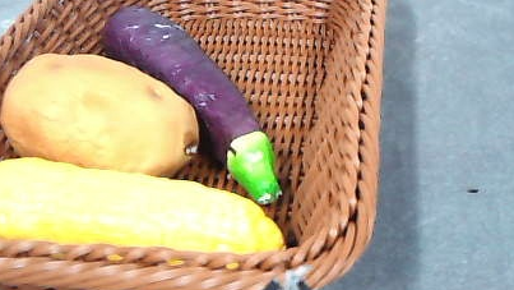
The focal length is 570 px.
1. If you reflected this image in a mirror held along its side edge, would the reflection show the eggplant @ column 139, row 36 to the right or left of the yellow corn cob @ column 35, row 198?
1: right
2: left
2
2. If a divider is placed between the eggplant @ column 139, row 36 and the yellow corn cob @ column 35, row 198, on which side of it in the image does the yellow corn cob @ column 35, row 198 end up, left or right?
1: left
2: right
1
